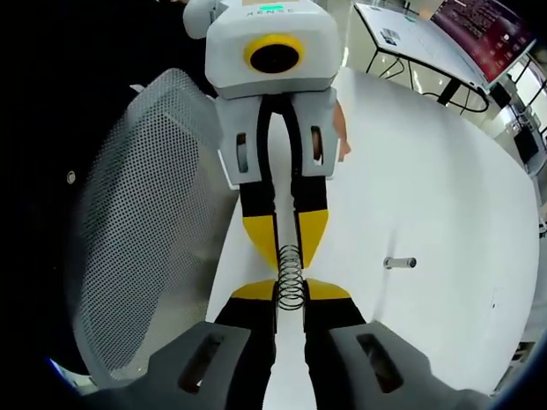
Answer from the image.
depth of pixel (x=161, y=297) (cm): 19.7
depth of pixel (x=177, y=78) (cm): 14.5
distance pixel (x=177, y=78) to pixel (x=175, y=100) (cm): 2.4
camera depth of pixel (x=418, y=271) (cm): 19.7
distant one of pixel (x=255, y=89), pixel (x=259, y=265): pixel (x=259, y=265)
